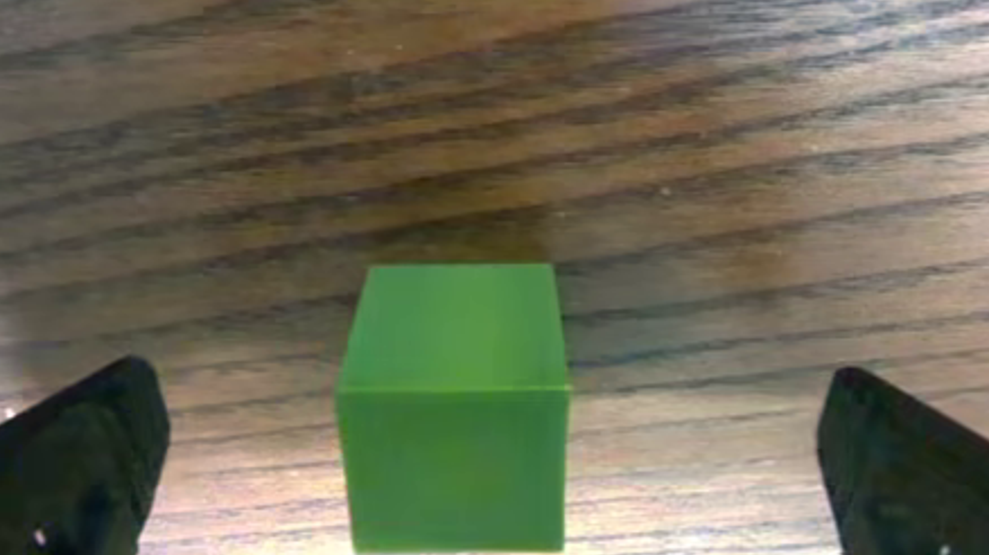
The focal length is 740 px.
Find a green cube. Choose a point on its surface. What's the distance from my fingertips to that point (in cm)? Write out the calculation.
Where the fingertips would meet: pixel (491, 404), depth: about 9.9 cm
Green cube: pixel (454, 391), depth: about 7.9 cm
Ahead = object depth - fingertip depth = 7.9 - 9.9 = -2.0 cm
Right of the fingertips: about -0.4 cm
Down from the fingertips: about -0.8 cm
Distance = sqrt(ahead^2 + right^2 + down^2) = sqrt((-2.0)^2 + (-0.4)^2 + (-0.8)^2) = 2.2 cm
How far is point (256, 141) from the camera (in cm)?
9.6
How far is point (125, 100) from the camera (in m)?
0.09
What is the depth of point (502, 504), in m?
0.08
